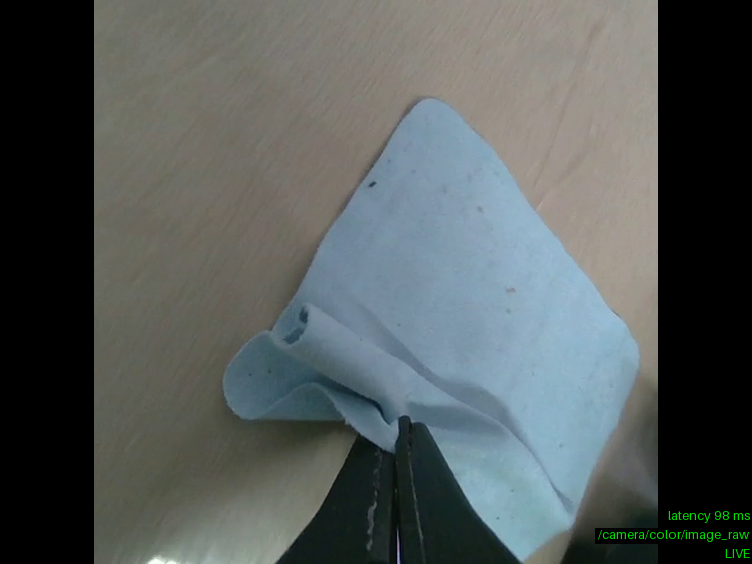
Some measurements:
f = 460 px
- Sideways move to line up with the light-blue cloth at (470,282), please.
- Right 1.8 cm
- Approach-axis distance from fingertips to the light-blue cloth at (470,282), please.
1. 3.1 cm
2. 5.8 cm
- 1
